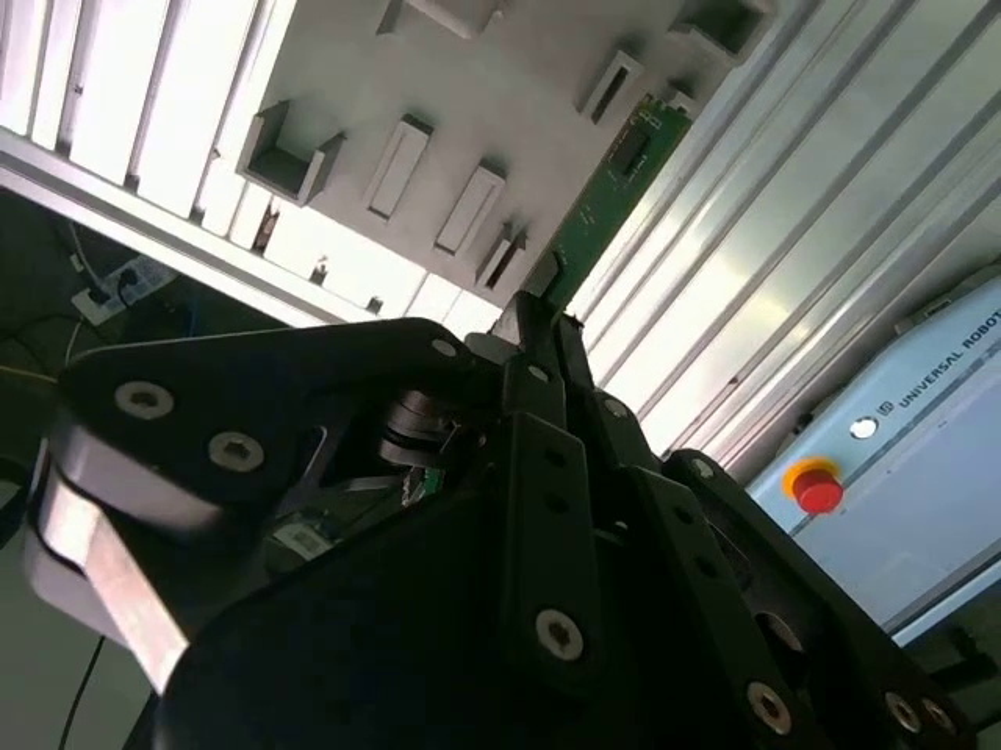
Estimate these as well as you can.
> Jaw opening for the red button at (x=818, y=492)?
0.031m
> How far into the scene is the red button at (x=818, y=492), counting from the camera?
0.399m
